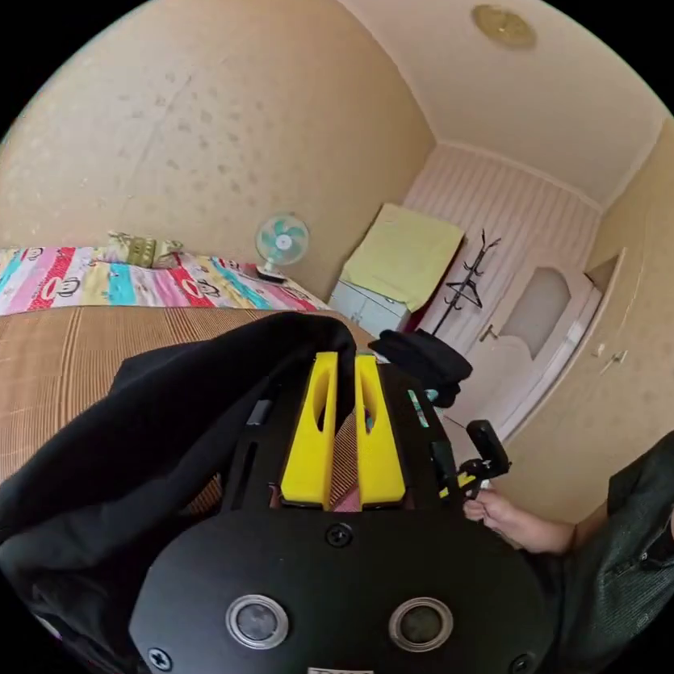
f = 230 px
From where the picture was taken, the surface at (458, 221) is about 176 cm away.
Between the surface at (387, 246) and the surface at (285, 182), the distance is 101 cm.
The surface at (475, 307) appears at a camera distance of 172 cm.
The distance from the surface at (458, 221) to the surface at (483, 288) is 66 cm.
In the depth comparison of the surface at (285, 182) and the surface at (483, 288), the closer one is the surface at (285, 182).
